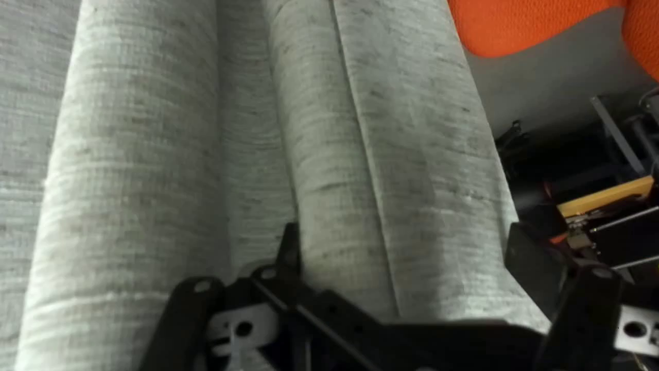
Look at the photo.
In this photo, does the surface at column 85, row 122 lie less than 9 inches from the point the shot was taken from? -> yes
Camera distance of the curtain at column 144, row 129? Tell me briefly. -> I'd estimate 5.1 inches.
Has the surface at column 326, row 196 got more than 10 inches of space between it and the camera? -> no
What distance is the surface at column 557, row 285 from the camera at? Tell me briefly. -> Its depth is about 5.0 inches.
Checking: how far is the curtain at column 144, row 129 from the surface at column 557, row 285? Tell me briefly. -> Close to 5.8 inches.
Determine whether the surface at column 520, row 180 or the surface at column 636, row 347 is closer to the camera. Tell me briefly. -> The surface at column 636, row 347, by the look of it.
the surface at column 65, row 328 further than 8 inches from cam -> no
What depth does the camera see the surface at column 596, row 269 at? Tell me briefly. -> Its depth is about 4.6 inches.
